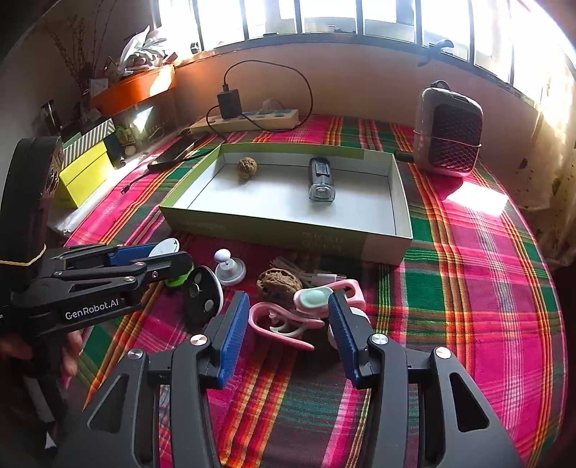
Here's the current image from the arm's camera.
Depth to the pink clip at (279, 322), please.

Approximately 14 centimeters.

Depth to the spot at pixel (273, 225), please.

Approximately 18 centimeters.

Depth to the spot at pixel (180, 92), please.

Approximately 50 centimeters.

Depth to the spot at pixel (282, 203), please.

Approximately 24 centimeters.

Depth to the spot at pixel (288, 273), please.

Approximately 15 centimeters.

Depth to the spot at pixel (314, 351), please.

Approximately 14 centimeters.

